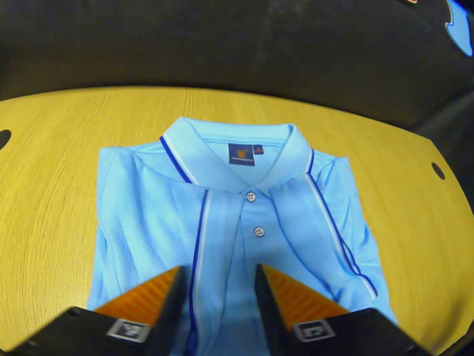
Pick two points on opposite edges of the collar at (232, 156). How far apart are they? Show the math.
True span ≈ 14.1 cm
Edges: (167, 152), (312, 161)
Span in pixels = sqrt((312 - 167)^2 + (161 - 152)^2) = 145 px
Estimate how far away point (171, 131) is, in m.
0.206
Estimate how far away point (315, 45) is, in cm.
21.2
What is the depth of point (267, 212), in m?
0.170
